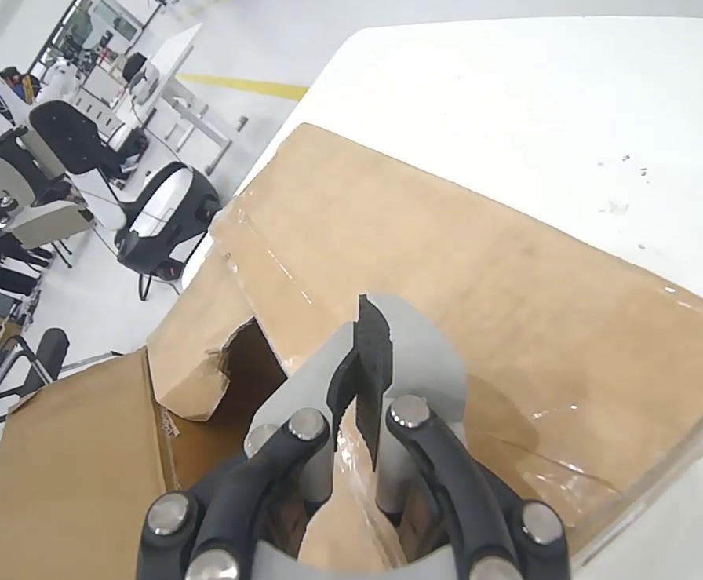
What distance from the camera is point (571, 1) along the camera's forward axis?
1.281m

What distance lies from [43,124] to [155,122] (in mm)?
4213

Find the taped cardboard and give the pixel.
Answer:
[503, 293]

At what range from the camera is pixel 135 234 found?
206.9 cm

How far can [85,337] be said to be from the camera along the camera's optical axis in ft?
9.489

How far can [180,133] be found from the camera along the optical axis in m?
3.380

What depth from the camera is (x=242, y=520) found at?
0.204 ft

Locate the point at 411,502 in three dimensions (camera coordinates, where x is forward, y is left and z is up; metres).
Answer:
(0.080, -0.013, -0.048)

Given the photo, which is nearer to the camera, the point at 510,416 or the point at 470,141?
the point at 510,416

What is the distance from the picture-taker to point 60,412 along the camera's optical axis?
0.924 feet

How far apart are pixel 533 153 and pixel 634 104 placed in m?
0.086

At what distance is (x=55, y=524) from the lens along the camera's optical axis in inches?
8.21

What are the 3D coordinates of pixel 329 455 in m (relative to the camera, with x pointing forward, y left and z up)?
(0.083, 0.006, -0.038)

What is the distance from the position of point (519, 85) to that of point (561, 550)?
44.8cm

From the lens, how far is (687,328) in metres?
0.090

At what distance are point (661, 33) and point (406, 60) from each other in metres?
0.334

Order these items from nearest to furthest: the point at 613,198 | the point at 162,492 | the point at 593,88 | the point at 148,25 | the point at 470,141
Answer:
the point at 162,492 → the point at 613,198 → the point at 593,88 → the point at 470,141 → the point at 148,25

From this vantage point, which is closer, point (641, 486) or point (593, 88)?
point (641, 486)
